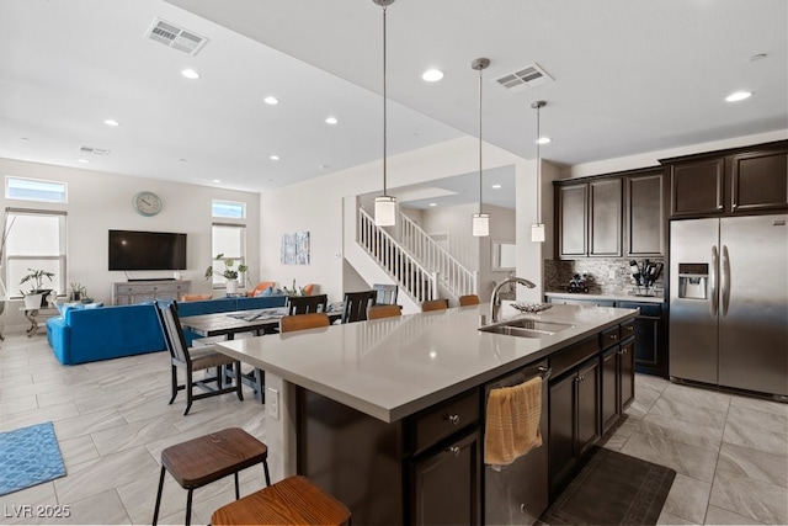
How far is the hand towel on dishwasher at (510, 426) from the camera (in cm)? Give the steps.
Opposite edges: (510, 386), (509, 465)
Real size ≈ 31.9 cm
Size in pixels = √((510 − 509)² + (465 − 386)²) = 79 px
Focal length ≈ 380 px
Distance from the camera = focal length × real size / size in pixels = 380 × 31.9 / 79 = 153.4 cm
